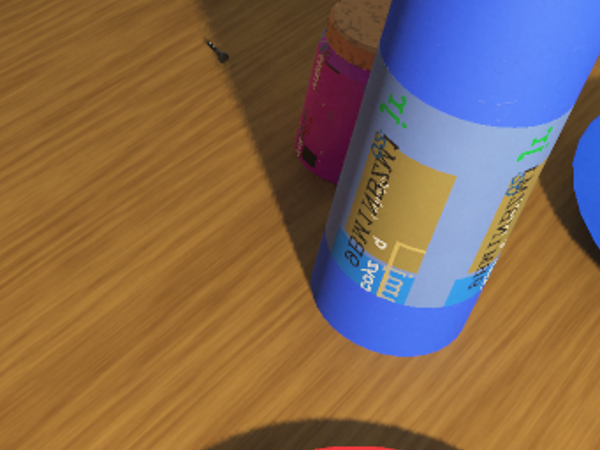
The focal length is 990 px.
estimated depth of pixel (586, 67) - 0.410m.
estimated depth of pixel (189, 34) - 0.687m.
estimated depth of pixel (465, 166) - 0.427m.
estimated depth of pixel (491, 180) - 0.434m.
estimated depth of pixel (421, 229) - 0.455m.
